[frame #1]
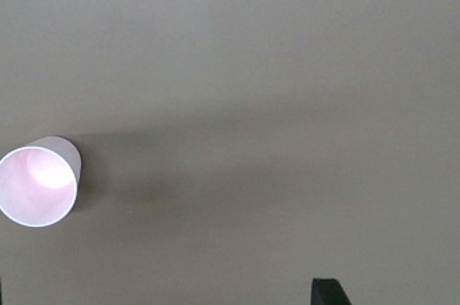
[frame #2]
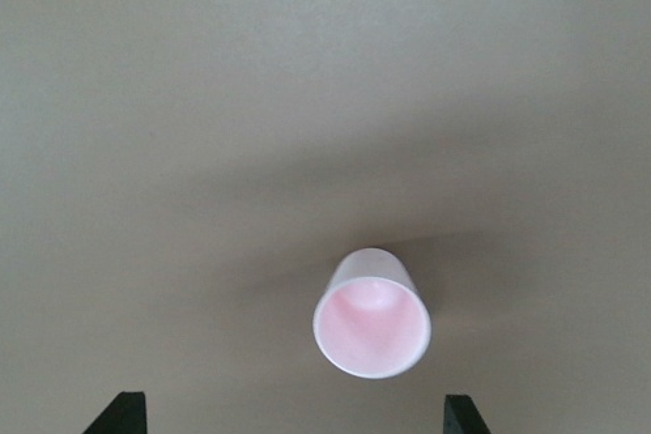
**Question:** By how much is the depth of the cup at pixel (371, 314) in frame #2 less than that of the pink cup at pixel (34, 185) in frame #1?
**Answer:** 0.123m

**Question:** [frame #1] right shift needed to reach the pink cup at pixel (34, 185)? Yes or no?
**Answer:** No

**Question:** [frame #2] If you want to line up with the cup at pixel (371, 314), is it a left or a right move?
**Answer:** Right

